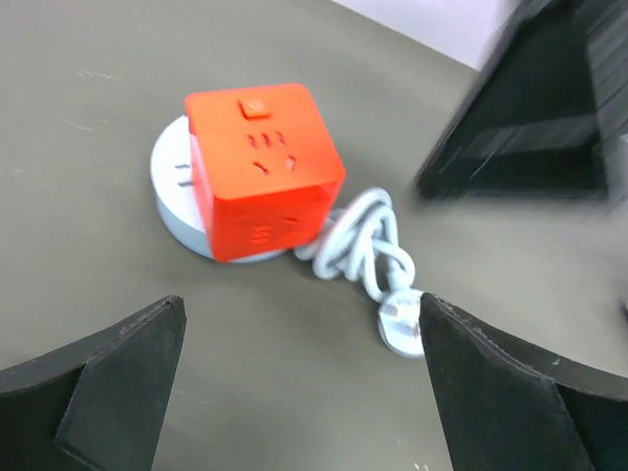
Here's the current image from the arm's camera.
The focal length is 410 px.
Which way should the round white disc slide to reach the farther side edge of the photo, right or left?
right
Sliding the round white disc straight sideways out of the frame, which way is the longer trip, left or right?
right
